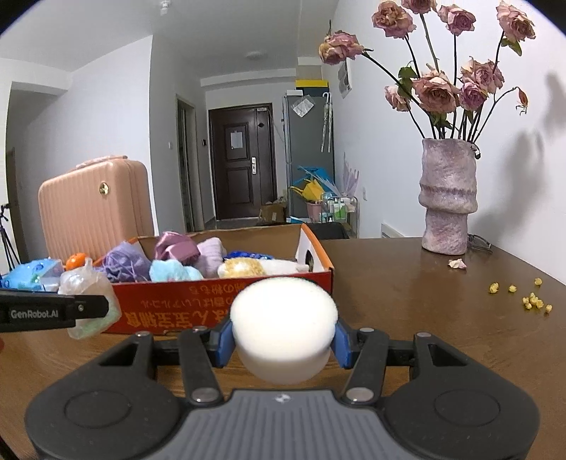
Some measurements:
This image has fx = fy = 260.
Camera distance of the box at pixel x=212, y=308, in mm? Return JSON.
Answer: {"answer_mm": 263}
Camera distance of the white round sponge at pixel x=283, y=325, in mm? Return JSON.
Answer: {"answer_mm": 116}
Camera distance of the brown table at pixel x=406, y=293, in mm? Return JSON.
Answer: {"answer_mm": 344}
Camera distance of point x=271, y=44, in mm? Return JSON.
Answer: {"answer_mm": 2688}
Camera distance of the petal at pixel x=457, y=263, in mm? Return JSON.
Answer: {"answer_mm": 407}
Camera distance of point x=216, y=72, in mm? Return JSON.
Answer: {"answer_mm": 3538}
